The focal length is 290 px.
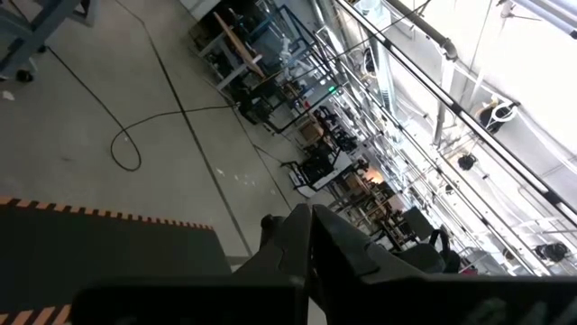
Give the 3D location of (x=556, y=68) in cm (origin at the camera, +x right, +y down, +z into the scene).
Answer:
(243.3, -85.7, 260.5)

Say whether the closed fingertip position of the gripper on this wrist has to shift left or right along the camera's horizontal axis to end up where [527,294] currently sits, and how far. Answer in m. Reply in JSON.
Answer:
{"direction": "right", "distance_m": 0.019}

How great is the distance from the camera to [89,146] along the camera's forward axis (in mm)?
1667

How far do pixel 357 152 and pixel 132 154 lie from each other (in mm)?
4066

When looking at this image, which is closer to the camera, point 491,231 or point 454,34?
point 454,34

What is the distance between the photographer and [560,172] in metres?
3.363

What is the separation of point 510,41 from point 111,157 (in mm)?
3584

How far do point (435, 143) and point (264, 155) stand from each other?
2.862 metres

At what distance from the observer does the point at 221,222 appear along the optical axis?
2347 millimetres

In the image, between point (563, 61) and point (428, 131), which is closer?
point (563, 61)

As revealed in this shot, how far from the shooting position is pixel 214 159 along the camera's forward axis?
2982 mm

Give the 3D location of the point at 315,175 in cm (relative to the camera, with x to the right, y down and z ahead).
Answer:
(49.2, 19.3, 477.9)

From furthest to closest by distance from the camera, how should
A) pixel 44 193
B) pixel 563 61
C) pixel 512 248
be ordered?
1. pixel 512 248
2. pixel 563 61
3. pixel 44 193

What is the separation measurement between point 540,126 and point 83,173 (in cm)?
431.9

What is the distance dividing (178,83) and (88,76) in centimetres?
143.0

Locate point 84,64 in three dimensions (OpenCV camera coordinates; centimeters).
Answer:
(-147.7, -72.6, 212.6)

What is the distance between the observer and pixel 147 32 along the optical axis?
3.717 m

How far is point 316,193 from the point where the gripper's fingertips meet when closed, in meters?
4.867

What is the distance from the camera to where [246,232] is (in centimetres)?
258.5

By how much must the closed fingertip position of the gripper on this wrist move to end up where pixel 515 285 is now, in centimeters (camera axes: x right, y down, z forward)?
(1.7, -0.4, -7.4)

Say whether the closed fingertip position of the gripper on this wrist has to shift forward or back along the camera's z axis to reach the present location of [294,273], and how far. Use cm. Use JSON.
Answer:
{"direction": "back", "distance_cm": 5.0}

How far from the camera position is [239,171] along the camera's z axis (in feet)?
10.932

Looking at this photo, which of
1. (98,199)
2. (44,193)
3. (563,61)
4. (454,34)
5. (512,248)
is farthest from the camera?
(512,248)

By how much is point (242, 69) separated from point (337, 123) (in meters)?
1.908

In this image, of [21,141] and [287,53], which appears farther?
[287,53]

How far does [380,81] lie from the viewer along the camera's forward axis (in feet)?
16.779

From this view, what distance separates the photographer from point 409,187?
16.766ft
